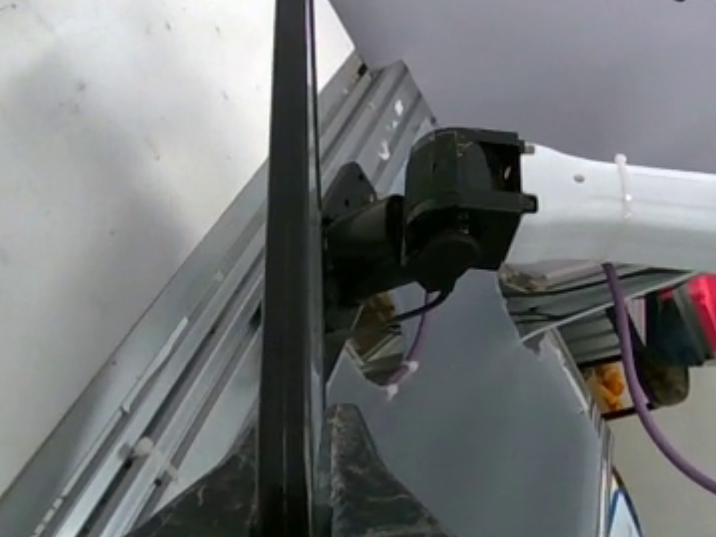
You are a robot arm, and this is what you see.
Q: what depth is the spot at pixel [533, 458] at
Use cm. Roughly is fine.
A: 80 cm
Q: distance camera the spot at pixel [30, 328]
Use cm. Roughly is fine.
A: 35 cm
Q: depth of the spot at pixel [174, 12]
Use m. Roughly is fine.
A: 0.51 m
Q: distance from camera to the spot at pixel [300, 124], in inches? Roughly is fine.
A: 5 in
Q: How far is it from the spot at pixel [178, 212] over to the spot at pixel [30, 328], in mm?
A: 130 mm
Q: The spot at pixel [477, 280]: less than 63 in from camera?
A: Yes
